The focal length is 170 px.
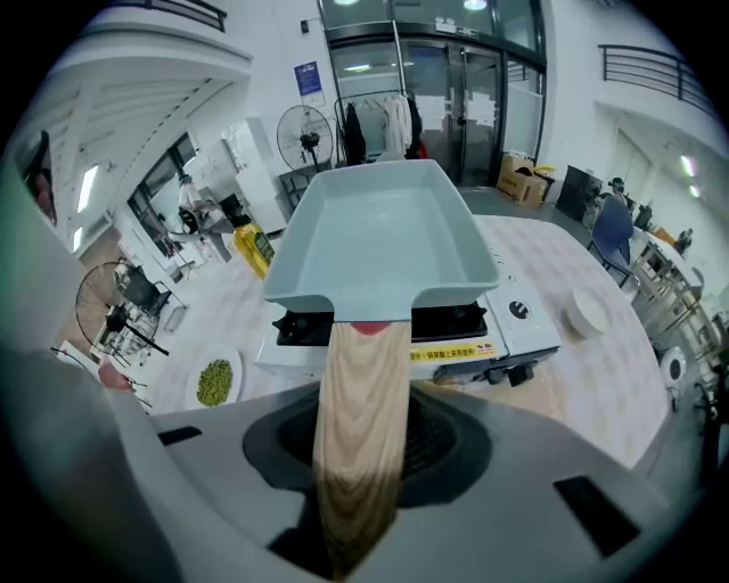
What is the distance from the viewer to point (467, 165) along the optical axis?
250.2 cm

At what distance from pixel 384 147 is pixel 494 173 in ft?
7.29

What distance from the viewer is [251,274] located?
1.434ft

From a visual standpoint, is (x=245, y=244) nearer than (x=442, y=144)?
Yes

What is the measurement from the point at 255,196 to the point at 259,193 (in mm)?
86

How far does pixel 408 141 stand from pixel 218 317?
2715 millimetres

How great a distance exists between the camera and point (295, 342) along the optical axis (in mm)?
183

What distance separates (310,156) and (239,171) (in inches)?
42.53

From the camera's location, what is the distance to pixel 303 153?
2.03m

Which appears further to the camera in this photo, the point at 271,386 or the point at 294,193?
the point at 294,193

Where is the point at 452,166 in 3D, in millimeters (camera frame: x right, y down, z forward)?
(1559, -2370, 2562)

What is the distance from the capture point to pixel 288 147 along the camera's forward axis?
1.93 metres

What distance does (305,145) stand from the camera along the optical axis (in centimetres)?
148.5

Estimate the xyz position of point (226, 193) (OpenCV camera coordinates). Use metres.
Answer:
(-2.232, -1.602, 2.010)

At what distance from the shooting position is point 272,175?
2041mm

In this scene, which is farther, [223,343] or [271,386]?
[223,343]

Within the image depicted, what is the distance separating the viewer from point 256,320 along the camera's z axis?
325 millimetres
